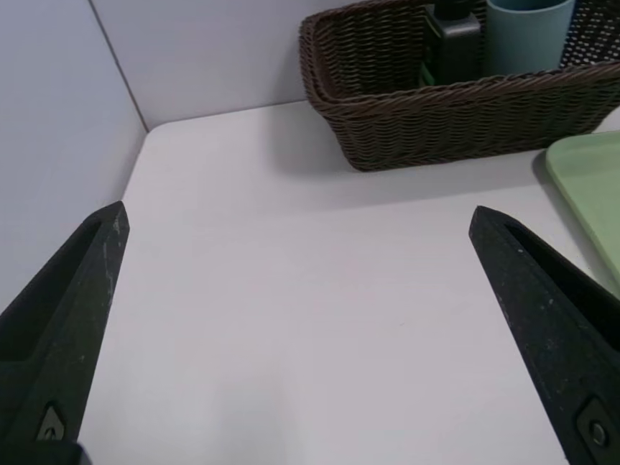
spatial distance pixel (311, 358) to pixel (262, 364) (centimeters): 3.7
pixel (102, 14) observed depth (centimeters): 51.2
pixel (311, 358) z distance from camera (centimeters): 34.1
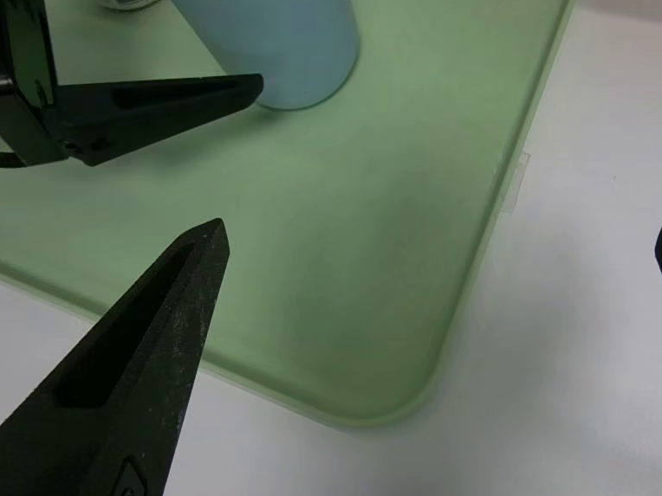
spatial distance pixel (639, 68) to pixel (81, 3) (centimeters): 31.4
pixel (351, 444) observed depth (centimeters): 22.8
pixel (81, 3) z distance from camera (centimeters): 35.2
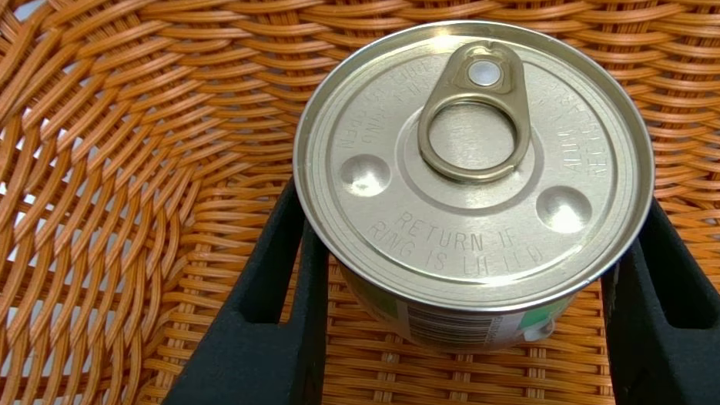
spatial distance pixel (25, 16) to pixel (389, 169) (centimeters): 12.1
pixel (545, 0) observed depth (centimeters): 13.1
pixel (25, 16) z distance from camera (centimeters): 14.9
